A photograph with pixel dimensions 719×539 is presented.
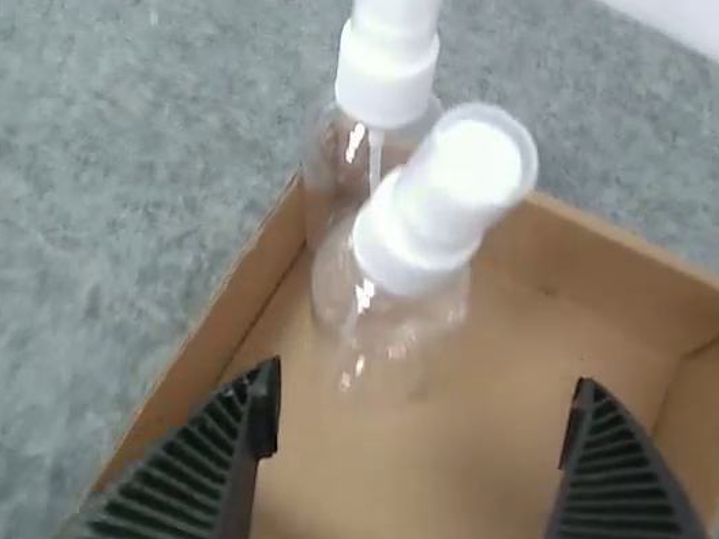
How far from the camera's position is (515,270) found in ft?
1.040

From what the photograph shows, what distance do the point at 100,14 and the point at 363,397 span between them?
11.13 inches

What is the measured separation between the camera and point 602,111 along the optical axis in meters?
0.381

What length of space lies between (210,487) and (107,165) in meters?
0.275

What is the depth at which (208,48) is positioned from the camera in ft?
1.227

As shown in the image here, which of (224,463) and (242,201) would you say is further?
(242,201)

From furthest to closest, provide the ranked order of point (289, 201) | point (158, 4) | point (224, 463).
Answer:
point (158, 4) → point (289, 201) → point (224, 463)

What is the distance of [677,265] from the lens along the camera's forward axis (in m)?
0.260

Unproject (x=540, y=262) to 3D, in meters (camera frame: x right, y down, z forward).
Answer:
(0.088, -0.003, 0.301)

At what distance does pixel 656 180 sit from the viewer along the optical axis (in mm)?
364

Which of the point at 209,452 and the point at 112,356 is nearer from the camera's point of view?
the point at 209,452

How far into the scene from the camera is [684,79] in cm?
39.5

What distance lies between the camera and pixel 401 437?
11.49 inches

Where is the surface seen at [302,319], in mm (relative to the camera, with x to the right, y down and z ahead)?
(-28, 25, 301)

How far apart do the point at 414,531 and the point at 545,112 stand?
250mm

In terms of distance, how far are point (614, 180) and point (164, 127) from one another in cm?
26.0

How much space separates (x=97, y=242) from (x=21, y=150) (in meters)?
0.071

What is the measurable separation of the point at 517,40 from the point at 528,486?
0.270 meters

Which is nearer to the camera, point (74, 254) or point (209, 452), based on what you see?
point (209, 452)

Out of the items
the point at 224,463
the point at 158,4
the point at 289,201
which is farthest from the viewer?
the point at 158,4

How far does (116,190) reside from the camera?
325 mm

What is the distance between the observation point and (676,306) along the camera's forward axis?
0.280 metres

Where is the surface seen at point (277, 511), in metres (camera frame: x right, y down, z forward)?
(-0.036, 0.106, 0.270)
